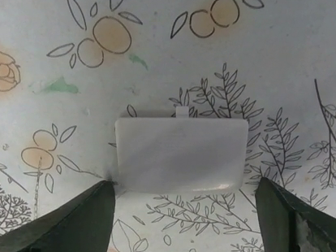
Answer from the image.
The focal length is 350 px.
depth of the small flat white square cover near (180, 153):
137 millimeters.
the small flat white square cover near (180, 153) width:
50 millimeters.
